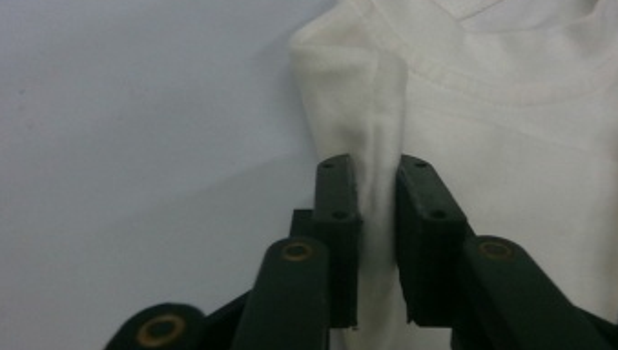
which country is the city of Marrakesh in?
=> Marrakesh is in Morocco.
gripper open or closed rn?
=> Partly open, with fabric between the fingers
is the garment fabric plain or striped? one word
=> Plain
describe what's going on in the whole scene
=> A dark two-fingered gripper is positioned around a raised fold of an off-white garment, which looks like a shirt with a curved neckline at the upper right. The garment lies on a plain, pale bluish-grey surface. The image is a bit dim and soft.
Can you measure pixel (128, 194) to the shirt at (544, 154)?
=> Roughly 12.4 centimetres
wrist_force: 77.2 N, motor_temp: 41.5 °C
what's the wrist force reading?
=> 77.2 N
